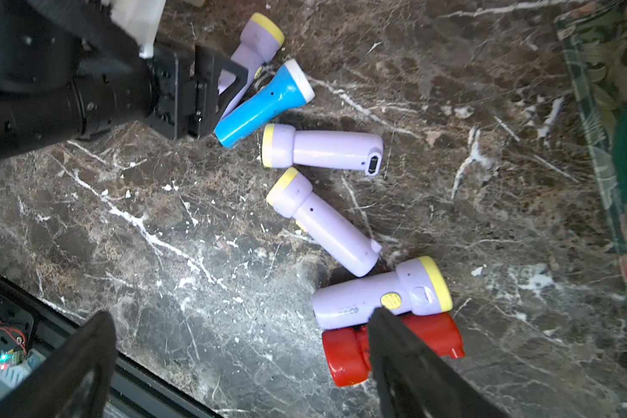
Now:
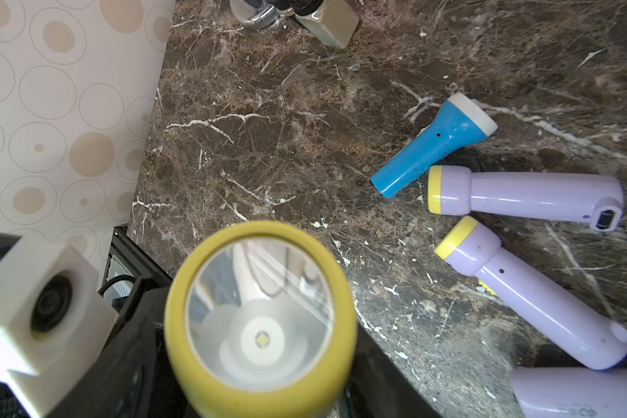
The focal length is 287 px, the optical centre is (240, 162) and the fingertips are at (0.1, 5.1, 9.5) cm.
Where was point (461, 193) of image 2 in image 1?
[287, 146]
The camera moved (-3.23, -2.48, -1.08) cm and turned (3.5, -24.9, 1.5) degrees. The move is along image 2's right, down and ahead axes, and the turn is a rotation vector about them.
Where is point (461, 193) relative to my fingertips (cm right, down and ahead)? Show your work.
Same point in image 1: (287, 146)
Lens distortion: small, but non-square pixels can throw off triangulation
Depth ~ 26.1 cm
Right of the camera ~ 20.1 cm
Down from the camera ~ 2.6 cm
Offset = (right, down, depth) - fingertips = (20.1, 2.6, 26.1) - (0.1, 5.1, 9.5) = (20.0, -2.5, 16.6) cm
If I closed now, would that point be between the fingertips? no
